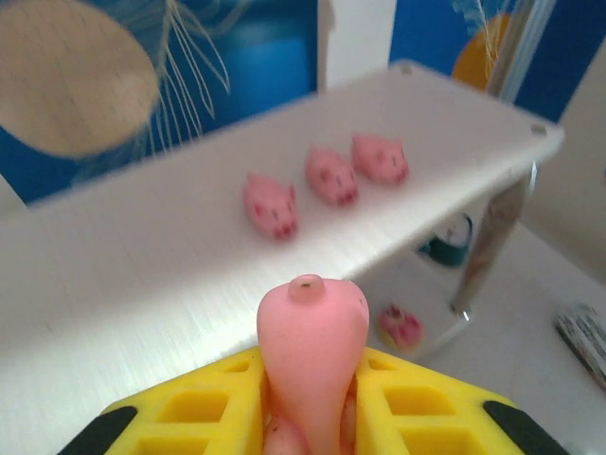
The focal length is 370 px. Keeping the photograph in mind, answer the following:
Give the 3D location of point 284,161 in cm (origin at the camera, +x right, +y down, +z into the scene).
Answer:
(-1.6, -5.5, 31.2)

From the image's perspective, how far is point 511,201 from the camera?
379 mm

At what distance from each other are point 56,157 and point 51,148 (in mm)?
13

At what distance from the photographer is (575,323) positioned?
54.2cm

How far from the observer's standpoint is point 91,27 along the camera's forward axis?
1.234 feet

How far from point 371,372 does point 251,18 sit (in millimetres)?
468

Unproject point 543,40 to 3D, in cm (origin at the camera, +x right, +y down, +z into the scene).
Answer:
(41.2, -32.1, 63.3)

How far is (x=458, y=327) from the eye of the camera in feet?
1.682

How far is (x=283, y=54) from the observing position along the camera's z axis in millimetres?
492

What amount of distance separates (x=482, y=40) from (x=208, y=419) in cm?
74.2

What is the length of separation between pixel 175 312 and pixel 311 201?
0.122 meters

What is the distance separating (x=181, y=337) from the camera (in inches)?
8.12

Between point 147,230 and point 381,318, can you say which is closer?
point 147,230

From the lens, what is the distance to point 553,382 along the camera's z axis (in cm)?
51.6

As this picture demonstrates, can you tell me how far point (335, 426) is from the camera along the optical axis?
77mm

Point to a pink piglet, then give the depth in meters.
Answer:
(312,318), 0.077 meters

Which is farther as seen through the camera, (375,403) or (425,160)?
(425,160)

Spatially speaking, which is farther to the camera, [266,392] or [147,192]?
[147,192]
